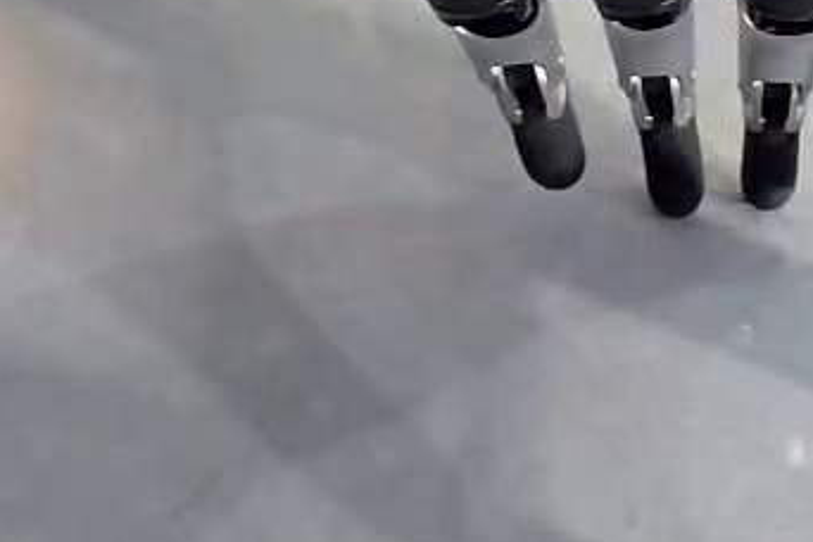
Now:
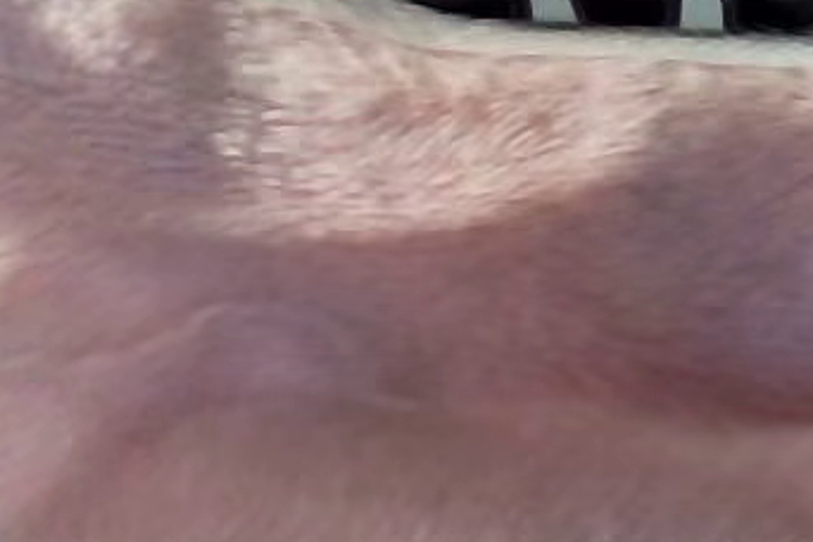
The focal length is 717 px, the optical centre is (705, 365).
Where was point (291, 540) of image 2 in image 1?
out of view
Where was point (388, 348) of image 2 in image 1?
out of view
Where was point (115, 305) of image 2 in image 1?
out of view
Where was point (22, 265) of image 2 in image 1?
out of view
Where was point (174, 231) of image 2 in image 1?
out of view
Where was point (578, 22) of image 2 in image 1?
on the gripper
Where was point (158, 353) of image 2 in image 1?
out of view
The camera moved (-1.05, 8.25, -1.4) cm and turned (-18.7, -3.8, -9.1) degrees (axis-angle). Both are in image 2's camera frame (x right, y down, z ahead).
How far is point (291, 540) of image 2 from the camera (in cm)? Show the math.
Match in image 1: out of view, so can't triangulate
Depth by eye ≈ 12.3 cm
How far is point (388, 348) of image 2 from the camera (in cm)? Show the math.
Match in image 1: out of view, so can't triangulate
Depth by eye ≈ 12.6 cm
